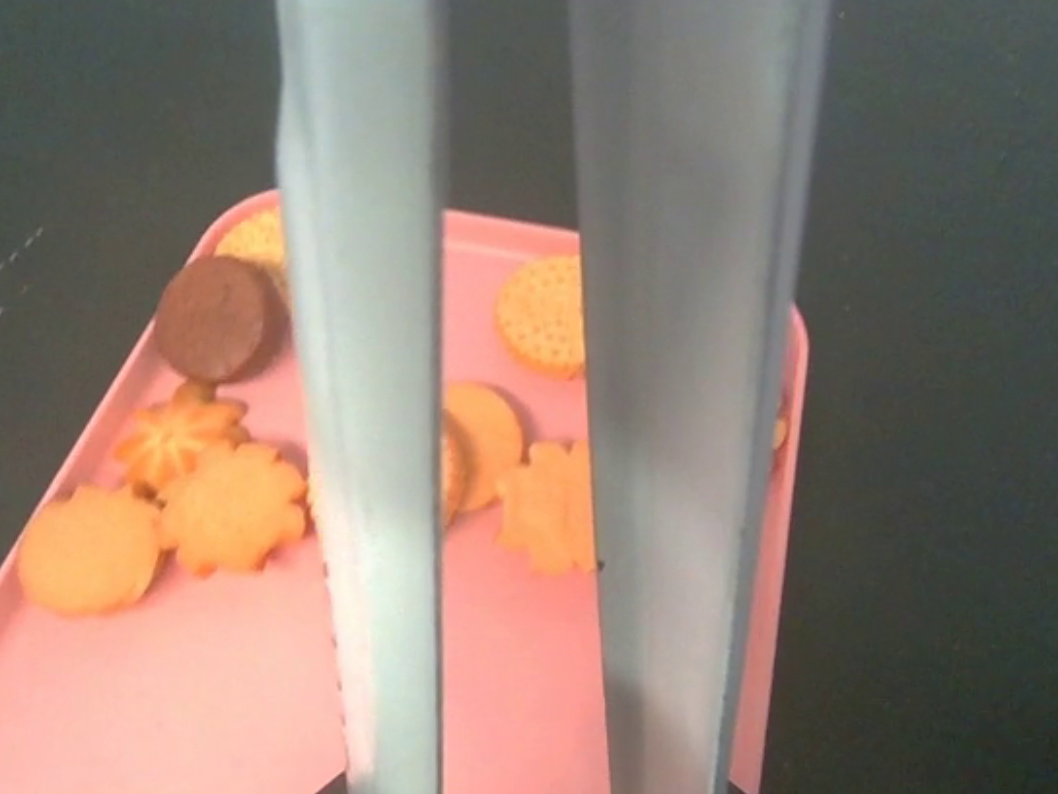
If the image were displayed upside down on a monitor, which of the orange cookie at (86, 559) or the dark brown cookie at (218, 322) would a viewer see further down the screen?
the dark brown cookie

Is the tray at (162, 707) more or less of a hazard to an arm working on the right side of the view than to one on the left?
less

